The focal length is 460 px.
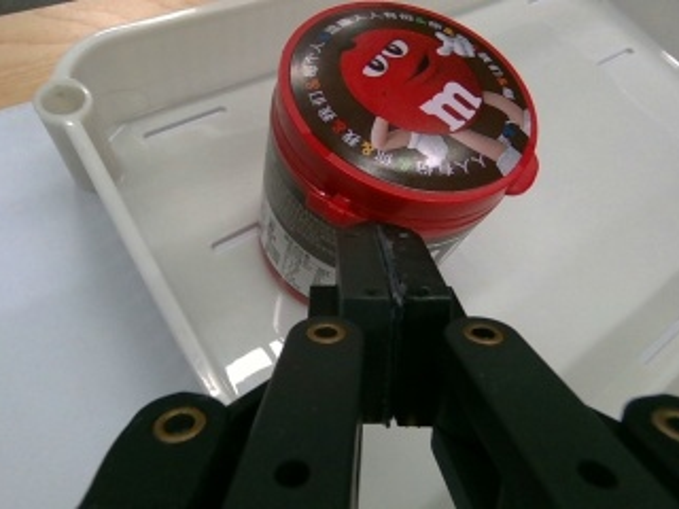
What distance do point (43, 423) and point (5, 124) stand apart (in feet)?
0.383

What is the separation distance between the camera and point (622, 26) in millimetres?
276

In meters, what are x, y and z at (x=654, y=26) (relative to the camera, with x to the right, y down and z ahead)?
(0.184, -0.134, 0.272)

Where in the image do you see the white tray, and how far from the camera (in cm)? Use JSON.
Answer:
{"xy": [149, 274], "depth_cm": 11.8}

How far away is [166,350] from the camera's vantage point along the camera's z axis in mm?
149

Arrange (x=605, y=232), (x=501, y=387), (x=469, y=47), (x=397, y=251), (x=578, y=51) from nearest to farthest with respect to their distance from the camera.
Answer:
(x=501, y=387) < (x=397, y=251) < (x=469, y=47) < (x=605, y=232) < (x=578, y=51)

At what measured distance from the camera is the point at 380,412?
0.275ft

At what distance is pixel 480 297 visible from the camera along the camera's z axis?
0.177 m

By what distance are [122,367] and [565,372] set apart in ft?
0.509

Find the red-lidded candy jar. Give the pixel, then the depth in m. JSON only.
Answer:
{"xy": [389, 160], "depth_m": 0.110}

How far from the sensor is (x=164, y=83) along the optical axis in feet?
0.580

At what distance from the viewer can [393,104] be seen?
117 mm

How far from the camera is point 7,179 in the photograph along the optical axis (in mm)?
165

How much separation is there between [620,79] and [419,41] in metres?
0.186

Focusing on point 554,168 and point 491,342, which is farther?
point 554,168

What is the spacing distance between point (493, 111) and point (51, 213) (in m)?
0.151

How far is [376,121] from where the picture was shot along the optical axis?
0.373 feet

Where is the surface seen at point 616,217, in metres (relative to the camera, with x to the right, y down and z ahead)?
(0.125, -0.017, 0.210)
